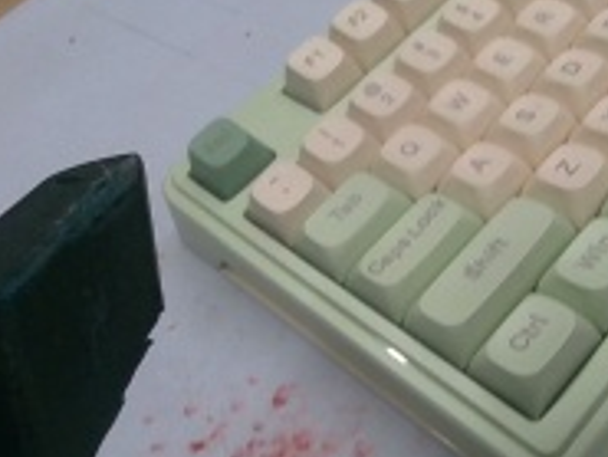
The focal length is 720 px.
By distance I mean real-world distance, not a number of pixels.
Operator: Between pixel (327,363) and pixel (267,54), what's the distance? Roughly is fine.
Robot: 15 centimetres
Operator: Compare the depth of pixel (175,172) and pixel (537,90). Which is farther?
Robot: pixel (175,172)
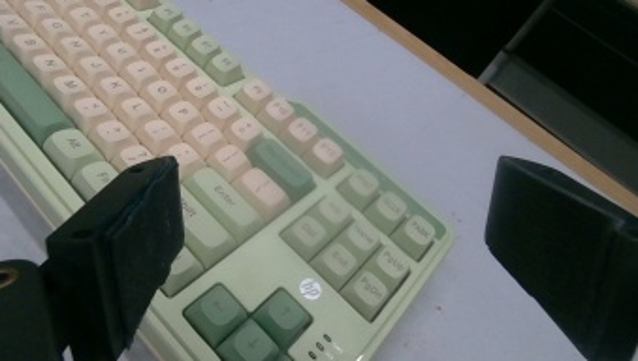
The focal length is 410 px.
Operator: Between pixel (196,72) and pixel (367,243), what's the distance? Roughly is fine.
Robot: 14 centimetres
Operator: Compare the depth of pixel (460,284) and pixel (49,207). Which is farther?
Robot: pixel (460,284)
